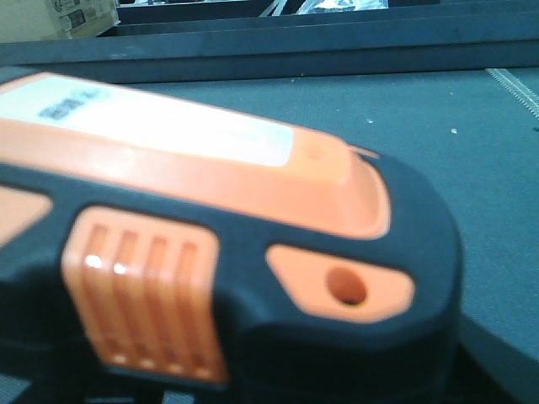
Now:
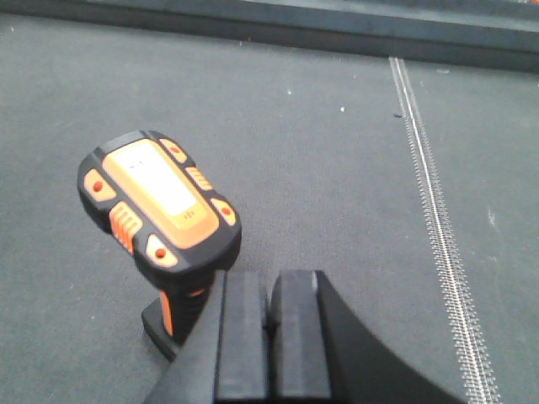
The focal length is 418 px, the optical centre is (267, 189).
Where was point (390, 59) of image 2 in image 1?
[488, 70]
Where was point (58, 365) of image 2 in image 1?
out of view
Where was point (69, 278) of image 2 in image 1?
out of view
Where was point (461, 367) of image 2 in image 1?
out of view
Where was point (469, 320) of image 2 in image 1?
out of view
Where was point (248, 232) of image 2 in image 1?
hidden
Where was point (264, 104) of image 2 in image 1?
hidden
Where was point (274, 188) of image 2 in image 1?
hidden
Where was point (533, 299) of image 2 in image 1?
out of view
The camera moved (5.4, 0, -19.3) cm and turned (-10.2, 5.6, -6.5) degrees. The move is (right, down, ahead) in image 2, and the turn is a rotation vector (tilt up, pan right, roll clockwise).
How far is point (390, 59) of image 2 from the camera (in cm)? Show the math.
Same point in image 1: (488, 70)
Lens distortion: small
With the camera's turn undone = (488, 70) rotated by (10.2, -5.6, 6.5) degrees = (466, 17)
Disparity in x = 466 - 390 = 76 px
Pixels from centre = 466 - 267 = 199 px
Depth = (focal length * move right - pixels from centre * move ahead) / disparity = (418 * 5.4 - 199 * (-19.3)) / 76 = (2257.2 - (-3840.7)) / 76 = 6097.9 / 76 = 80.2 cm
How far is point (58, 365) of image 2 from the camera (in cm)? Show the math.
Same point in image 1: out of view, so can't triangulate
Depth by eye: about 34.8 cm
